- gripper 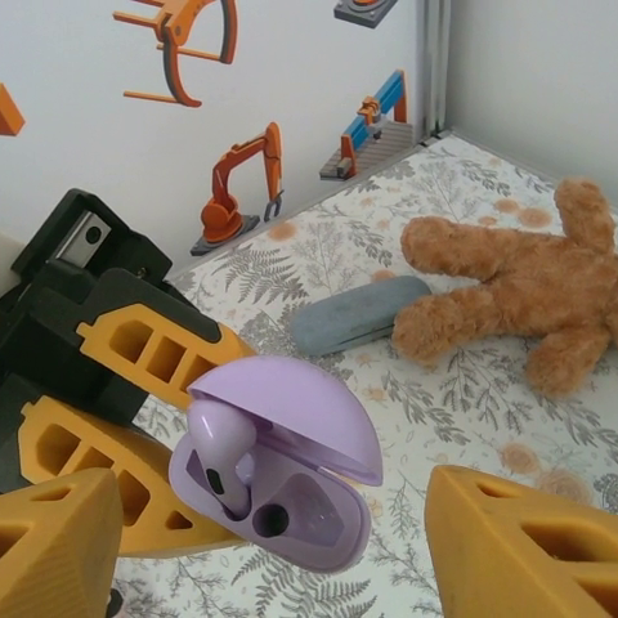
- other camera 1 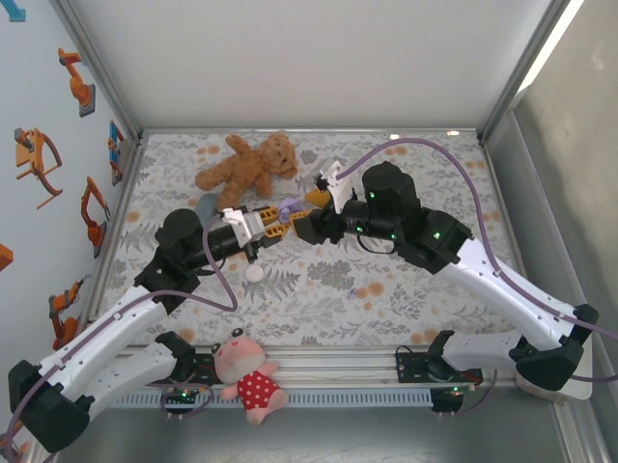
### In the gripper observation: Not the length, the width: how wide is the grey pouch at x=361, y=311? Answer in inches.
2.5

